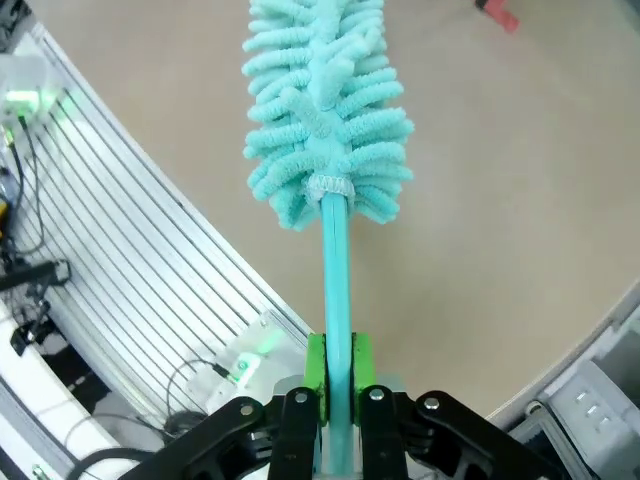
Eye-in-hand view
- closer to camera: the point at [431, 125] or the point at [46, 342]? Tell me briefly.
- The point at [431, 125], I think.
- Distance of the point at [123, 209] from the lens? Tell me briefly.
- That's 59.3 cm.
- How far is the point at [573, 186] from me, looking through this camera? Tell me briefly.
- That's 30.9 cm.
- What distance is the point at [266, 193] from the camera at? Tell me briefly.
- 14.0 cm, roughly.
- How far away from the viewer does the point at [439, 67] sit? Tell me briefly.
- Close to 32.0 cm.
- Work out how far the point at [546, 79] is from the camera's viewpoint. Tell me briefly.
- The point at [546, 79] sits about 29.2 cm away.
